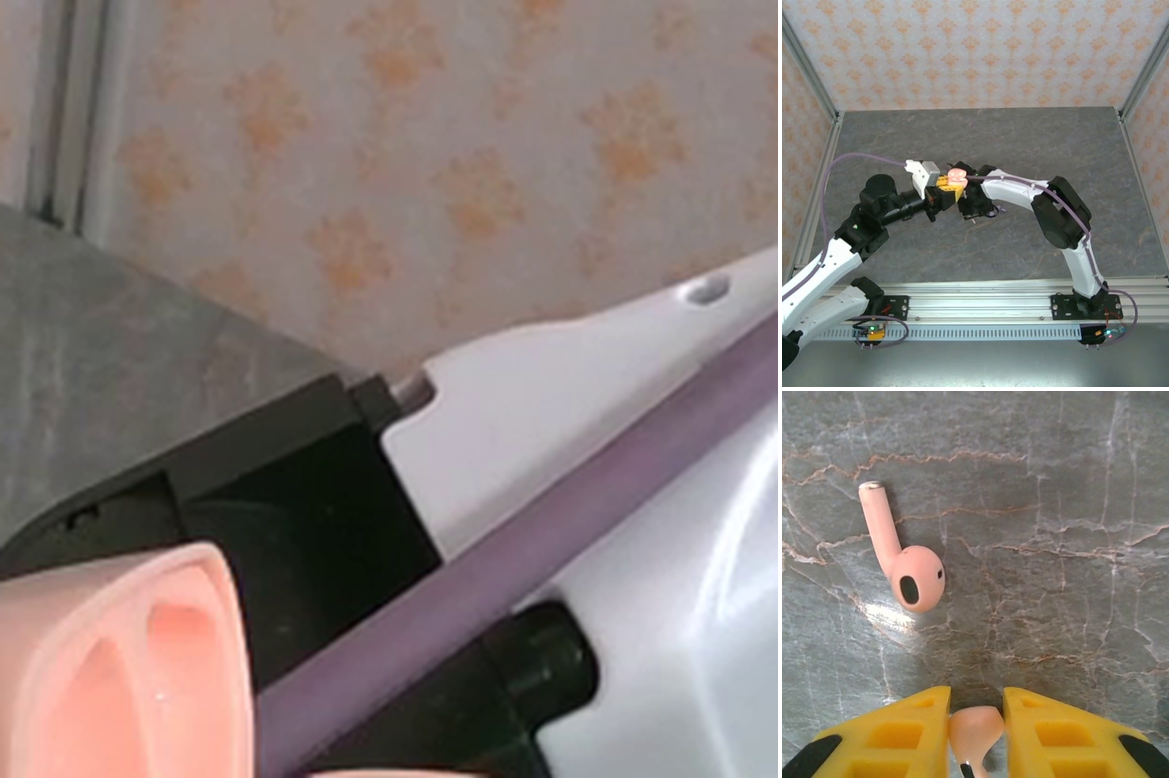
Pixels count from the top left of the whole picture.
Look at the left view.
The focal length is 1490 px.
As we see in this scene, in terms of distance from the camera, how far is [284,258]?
2.950 feet

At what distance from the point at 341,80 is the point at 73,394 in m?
0.241

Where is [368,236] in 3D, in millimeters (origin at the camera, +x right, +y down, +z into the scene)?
(-12, -86, 865)

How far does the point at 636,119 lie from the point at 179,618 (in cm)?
70.7

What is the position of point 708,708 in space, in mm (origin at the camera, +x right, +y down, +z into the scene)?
(30, 30, 139)

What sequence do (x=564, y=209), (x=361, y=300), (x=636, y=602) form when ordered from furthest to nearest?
1. (x=361, y=300)
2. (x=564, y=209)
3. (x=636, y=602)

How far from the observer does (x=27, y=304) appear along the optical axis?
2.642ft

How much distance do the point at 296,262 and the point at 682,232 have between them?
238mm

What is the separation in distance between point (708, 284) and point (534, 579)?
0.052 m

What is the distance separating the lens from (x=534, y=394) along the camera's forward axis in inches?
6.64

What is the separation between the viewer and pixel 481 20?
793 mm

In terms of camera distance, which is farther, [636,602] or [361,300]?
[361,300]

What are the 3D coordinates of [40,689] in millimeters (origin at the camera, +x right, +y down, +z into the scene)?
(-15, 13, 62)

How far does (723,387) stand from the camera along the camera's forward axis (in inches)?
5.89

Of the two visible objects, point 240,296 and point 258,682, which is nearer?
point 258,682

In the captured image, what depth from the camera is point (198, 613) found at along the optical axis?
0.300 feet

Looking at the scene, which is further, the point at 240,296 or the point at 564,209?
the point at 240,296

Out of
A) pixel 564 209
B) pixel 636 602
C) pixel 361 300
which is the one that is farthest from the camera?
pixel 361 300

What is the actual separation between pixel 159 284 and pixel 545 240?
0.727 ft

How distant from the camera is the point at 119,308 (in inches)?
32.45

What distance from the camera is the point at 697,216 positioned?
2.513 ft

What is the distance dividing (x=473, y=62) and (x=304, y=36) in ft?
0.347

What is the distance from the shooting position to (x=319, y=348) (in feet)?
2.966
